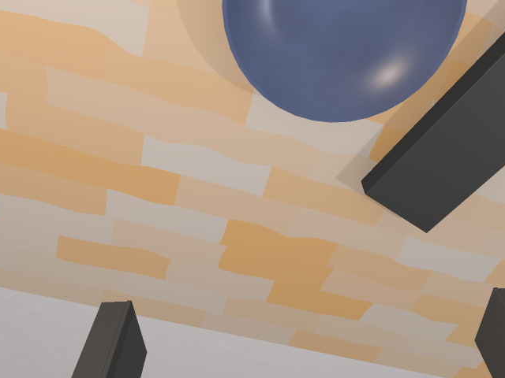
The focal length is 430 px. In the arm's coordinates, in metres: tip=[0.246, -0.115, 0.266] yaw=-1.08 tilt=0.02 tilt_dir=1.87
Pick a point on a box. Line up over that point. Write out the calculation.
Box: pixel (484, 120)
Where the gripper would land: (287, 61)
Gap right in the picture ≈ 0.152 m
Gap up in the picture ≈ -0.045 m
Picture right, in the arm's axes = (cos(yaw), sin(yaw)) = (cos(-1.08), sin(-1.08)) = (0.471, -0.882)
Picture up, in the arm's axes = (-sin(yaw), cos(yaw)) = (0.882, 0.471)
Move = gap right × picture right + gap up × picture up = 0.152 × (0.471, -0.882) + (-0.045) × (0.882, 0.471) = (0.032, -0.155) m
Goal = tip + move = (0.246, -0.115) + (0.032, -0.155) = (0.278, -0.270) m
Distance to move = √(0.032² + (-0.155)²) = 0.158 m
Lined up already (within 0.02 m)? 0.158 ≥ 0.02, so no
